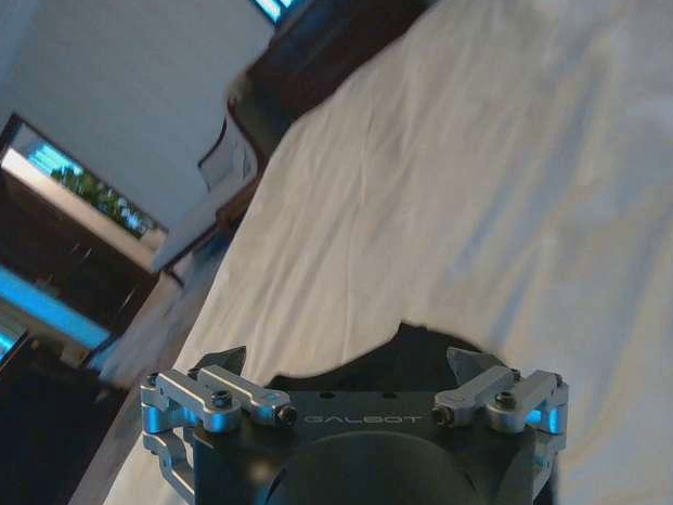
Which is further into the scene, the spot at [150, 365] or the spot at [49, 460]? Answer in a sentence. Comparing the spot at [150, 365] with the spot at [49, 460], the object at greater depth is the spot at [150, 365].
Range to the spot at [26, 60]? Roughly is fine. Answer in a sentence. Relative to the camera, the spot at [26, 60] sits at a depth of 3.5 metres.
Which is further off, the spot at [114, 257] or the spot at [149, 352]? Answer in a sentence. For the spot at [114, 257] versus the spot at [149, 352], the deeper object is the spot at [114, 257].
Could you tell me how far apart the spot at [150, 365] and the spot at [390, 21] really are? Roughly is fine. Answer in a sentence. In the real scene, the spot at [150, 365] and the spot at [390, 21] are separated by 2.9 metres, point to point.
